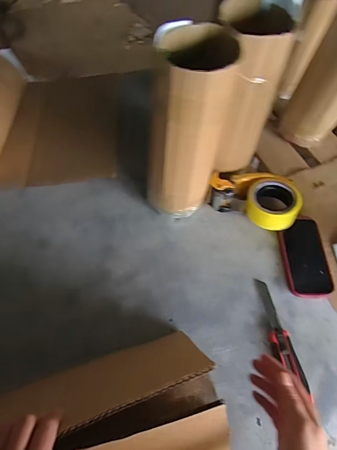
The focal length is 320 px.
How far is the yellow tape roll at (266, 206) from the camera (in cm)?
64.0
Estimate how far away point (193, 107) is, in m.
0.487
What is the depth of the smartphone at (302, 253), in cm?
59.2
